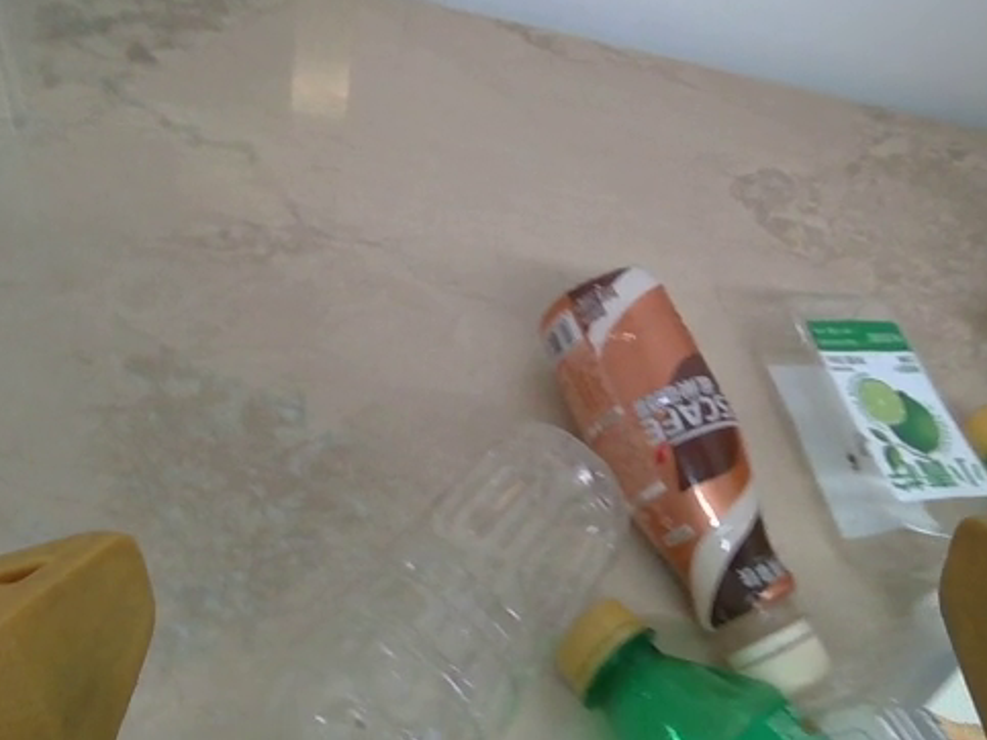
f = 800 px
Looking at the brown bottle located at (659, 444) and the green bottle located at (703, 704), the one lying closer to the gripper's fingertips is the green bottle.
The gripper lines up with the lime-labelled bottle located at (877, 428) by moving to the right.
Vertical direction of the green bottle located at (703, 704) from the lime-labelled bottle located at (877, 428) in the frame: down
